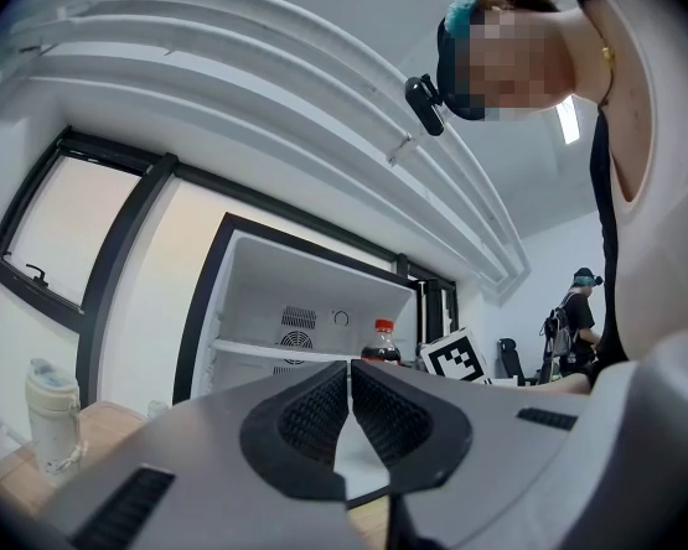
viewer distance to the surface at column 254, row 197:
0.924 metres
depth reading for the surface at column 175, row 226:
0.700 metres
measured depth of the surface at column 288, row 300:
0.452 metres
